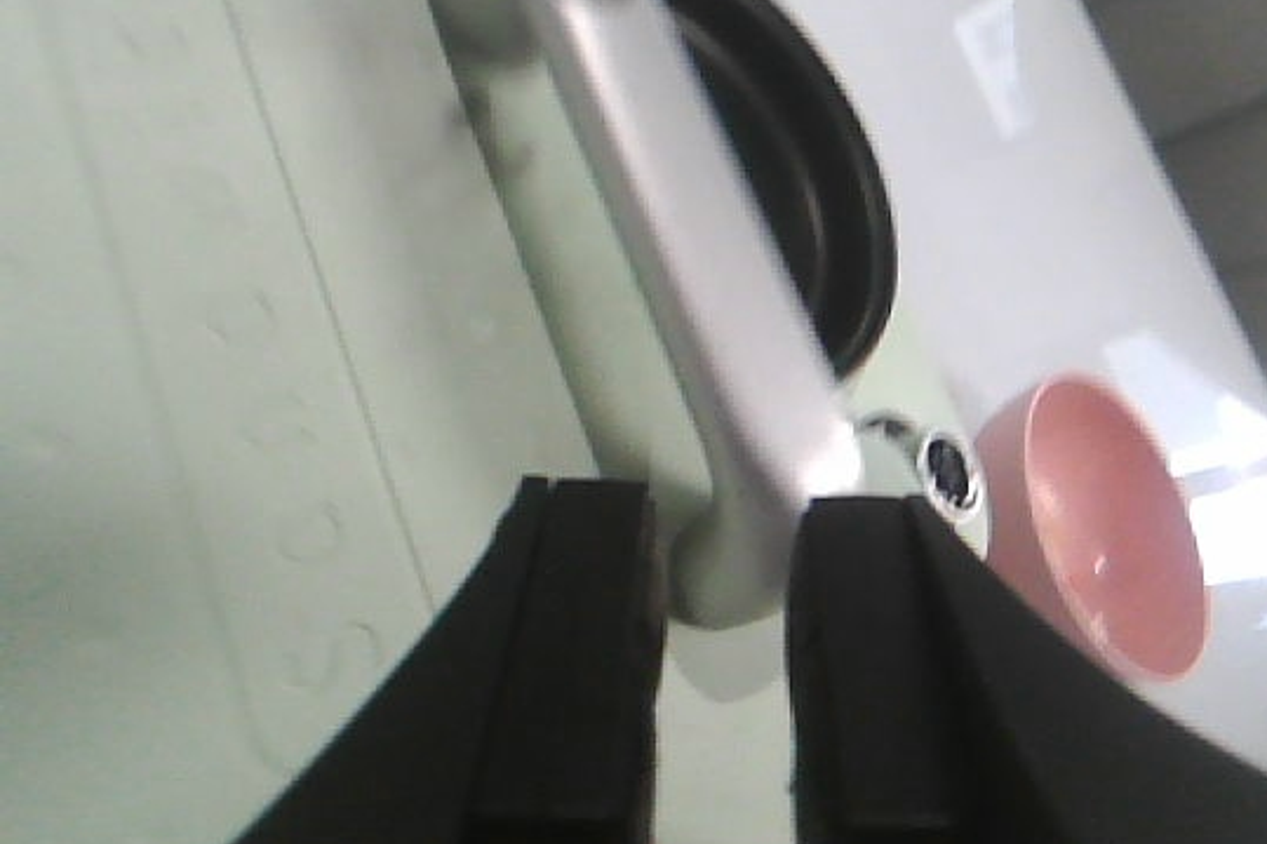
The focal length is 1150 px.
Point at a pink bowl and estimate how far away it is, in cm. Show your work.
Position in the image: (1094, 541)
Edge pixels: (1019, 398), (1159, 678)
Apparent span = sqrt((1159 - 1019)^2 + (678 - 398)^2) = 313 px
True span ≈ 13.0 cm
Depth = focal length * true span / apparent span = 1150 * 13.0 / 313 = 47.8 cm
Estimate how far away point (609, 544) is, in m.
0.099
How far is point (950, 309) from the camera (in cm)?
56.1
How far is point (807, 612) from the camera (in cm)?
10.1
